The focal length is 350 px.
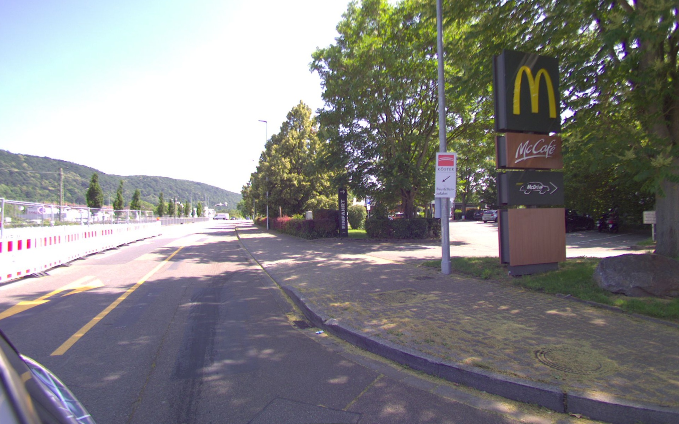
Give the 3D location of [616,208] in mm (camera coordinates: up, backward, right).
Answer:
(158, -22474, 18005)

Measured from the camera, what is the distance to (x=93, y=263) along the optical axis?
1204cm

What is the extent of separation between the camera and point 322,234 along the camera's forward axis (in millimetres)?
19062

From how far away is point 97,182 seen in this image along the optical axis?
36600 millimetres

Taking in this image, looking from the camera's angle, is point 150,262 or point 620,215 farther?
point 620,215

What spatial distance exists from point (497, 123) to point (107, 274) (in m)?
10.4

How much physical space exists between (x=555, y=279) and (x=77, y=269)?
12.5 metres

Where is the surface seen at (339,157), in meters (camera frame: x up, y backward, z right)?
(2.87, -19.37, 0.29)

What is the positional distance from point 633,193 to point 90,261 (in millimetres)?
27074

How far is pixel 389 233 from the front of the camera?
701 inches

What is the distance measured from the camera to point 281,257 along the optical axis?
13.2m

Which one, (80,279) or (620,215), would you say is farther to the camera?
(620,215)

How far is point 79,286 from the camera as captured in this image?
7938 millimetres

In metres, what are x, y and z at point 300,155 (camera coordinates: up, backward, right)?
(4.79, -31.38, -3.05)

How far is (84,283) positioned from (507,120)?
9931mm

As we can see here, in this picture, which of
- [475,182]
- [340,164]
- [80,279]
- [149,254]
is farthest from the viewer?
[475,182]

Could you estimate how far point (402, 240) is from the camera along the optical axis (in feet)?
58.0

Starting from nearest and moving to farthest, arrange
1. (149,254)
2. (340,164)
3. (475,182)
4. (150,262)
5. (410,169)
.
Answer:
1. (150,262)
2. (149,254)
3. (340,164)
4. (410,169)
5. (475,182)

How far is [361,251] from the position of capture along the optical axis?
1355 cm

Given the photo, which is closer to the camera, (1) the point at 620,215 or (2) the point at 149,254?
(2) the point at 149,254

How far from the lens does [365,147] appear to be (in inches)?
792

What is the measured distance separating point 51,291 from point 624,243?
19236mm

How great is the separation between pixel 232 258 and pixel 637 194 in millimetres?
22478
